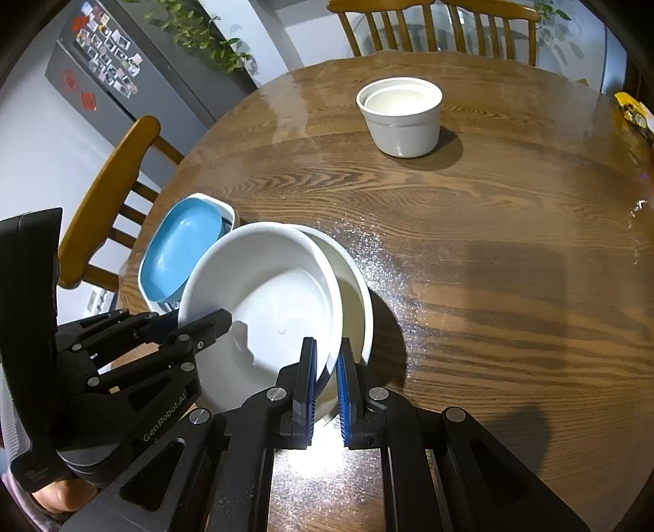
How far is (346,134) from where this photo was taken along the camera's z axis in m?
0.274

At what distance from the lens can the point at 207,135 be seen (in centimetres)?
43.5

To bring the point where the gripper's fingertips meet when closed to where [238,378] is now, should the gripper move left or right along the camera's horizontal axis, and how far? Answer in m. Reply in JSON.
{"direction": "left", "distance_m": 0.061}

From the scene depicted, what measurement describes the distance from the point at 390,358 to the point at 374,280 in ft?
0.199

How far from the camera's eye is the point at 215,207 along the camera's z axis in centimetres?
24.7

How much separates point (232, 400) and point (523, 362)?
0.200 meters

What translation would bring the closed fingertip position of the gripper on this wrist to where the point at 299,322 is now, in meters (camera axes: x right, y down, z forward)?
(-0.017, -0.009, 0.034)

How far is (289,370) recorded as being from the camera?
9.8 centimetres

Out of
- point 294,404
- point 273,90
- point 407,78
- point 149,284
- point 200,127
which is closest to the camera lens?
point 294,404

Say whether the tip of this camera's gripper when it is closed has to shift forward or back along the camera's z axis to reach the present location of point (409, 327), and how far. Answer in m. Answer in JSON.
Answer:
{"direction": "forward", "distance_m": 0.040}

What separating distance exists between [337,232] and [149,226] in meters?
0.363

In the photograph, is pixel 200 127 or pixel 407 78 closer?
pixel 407 78

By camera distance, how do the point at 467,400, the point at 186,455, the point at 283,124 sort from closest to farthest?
the point at 186,455 < the point at 467,400 < the point at 283,124

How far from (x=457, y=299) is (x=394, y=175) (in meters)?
0.133

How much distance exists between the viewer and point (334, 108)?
30.9 cm

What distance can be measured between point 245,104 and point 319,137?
30.9cm

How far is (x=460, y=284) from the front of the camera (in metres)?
0.167

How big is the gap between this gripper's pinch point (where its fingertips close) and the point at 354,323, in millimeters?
20

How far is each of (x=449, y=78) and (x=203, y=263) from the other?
1.420 feet

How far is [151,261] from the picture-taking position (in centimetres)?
27.7

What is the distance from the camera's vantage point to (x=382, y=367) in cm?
16.5

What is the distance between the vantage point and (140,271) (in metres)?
0.264

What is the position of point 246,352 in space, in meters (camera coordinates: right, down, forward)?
(-0.057, 0.052, 0.172)

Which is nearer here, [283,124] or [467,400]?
[467,400]

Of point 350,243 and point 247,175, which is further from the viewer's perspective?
point 247,175

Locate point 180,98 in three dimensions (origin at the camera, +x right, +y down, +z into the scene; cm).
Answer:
(-63.0, -78.8, 75.1)

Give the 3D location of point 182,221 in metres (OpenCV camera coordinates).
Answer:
(-0.186, -0.076, 0.286)
